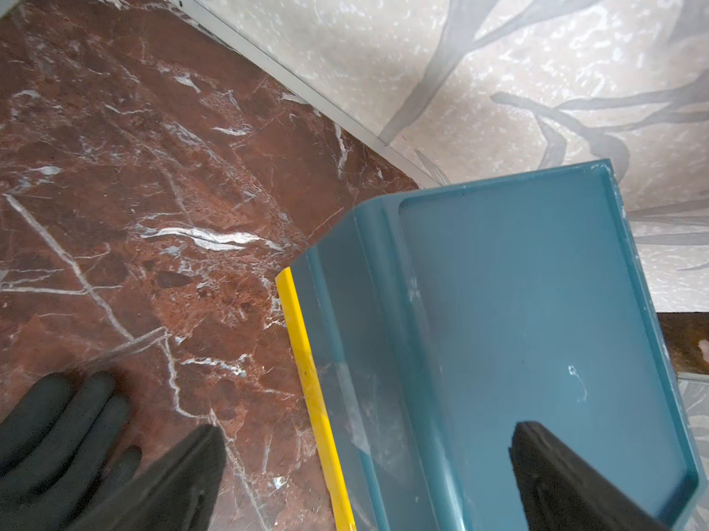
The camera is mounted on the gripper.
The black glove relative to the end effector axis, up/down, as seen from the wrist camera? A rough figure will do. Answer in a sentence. Move 13 centimeters down.
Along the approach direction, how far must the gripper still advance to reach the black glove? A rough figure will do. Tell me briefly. About 5 centimeters along the axis.
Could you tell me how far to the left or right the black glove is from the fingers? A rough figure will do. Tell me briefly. For the black glove: 23 centimeters to the left.
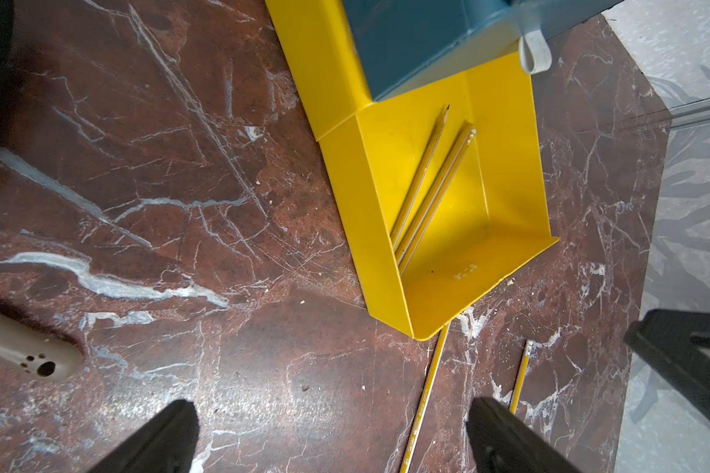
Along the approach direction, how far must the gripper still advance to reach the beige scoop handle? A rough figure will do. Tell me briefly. About 5 centimeters along the axis.
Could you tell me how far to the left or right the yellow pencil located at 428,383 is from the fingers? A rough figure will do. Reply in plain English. For the yellow pencil located at 428,383: 10 centimeters to the right.
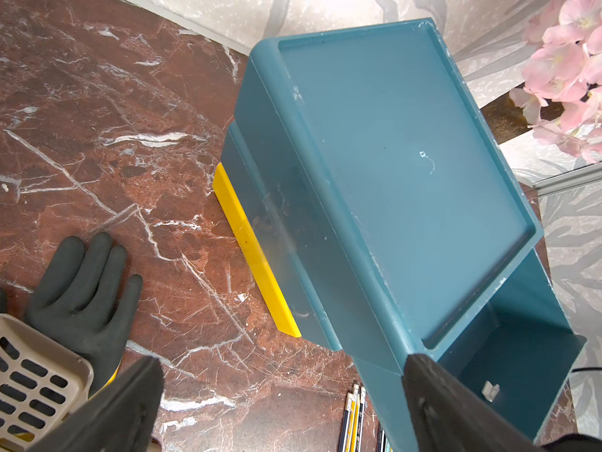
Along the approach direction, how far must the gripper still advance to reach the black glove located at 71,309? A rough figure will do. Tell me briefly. About 12 centimeters along the axis.
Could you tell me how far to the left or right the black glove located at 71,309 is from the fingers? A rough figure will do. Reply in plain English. For the black glove located at 71,309: 21 centimeters to the left.
